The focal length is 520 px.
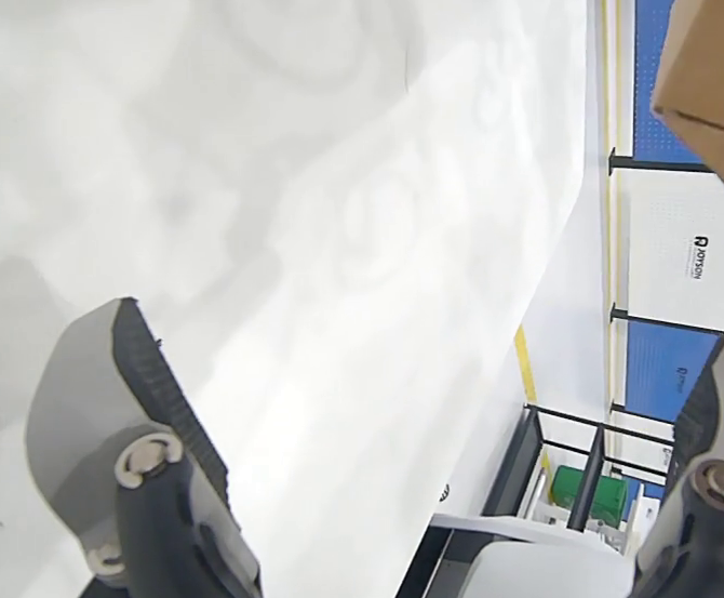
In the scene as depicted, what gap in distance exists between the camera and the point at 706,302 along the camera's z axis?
10.781 ft

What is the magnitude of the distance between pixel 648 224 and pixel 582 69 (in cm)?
314.0

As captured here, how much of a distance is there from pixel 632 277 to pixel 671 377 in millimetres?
903

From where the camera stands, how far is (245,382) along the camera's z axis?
20.6 centimetres

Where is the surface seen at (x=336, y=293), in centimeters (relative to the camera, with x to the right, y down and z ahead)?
(-1.1, -0.2, 24.5)

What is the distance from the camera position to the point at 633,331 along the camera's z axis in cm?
366.8

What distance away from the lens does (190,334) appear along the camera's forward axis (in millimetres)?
181

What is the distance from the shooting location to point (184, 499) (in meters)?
0.079

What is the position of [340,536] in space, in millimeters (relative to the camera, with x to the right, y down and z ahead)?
(-12, 130, 283)

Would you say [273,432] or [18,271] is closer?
[18,271]

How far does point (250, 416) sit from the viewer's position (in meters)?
0.211

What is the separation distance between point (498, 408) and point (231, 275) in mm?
2118

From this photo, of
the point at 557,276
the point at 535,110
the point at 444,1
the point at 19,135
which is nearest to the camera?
the point at 19,135

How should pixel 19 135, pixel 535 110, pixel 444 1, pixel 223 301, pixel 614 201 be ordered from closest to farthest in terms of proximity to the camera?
pixel 19 135, pixel 223 301, pixel 444 1, pixel 535 110, pixel 614 201

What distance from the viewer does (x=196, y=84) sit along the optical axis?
0.167 metres

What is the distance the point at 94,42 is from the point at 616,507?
3.075 m

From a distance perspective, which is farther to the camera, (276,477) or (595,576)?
(595,576)

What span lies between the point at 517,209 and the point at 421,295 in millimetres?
172

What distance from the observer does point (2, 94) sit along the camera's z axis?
12.7 cm

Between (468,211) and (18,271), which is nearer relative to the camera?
(18,271)

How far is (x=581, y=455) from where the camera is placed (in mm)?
2948

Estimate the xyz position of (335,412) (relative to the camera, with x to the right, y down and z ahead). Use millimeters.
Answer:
(-13, 56, 260)

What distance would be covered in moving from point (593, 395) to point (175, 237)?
4.003 m
